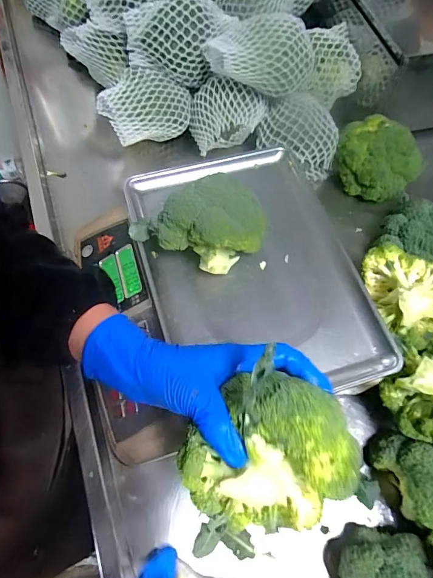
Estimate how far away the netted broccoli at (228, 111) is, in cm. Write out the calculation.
Endpoints: (219, 76), (219, 149)
Real size ≈ 11.7 cm
Size in the image = 149 - 76 = 73 px
Focal length ≈ 370 px
Distance = focal length × real size / size in the image = 370 × 11.7 / 73 = 59.3 cm
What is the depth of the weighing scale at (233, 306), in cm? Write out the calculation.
Endpoints: (90, 413), (379, 316)
Real size ≈ 39.2 cm
Size in the image = √((379 - 90)² + (413 - 316)²) = 305 px
Distance = focal length × real size / size in the image = 370 × 39.2 / 305 = 47.6 cm
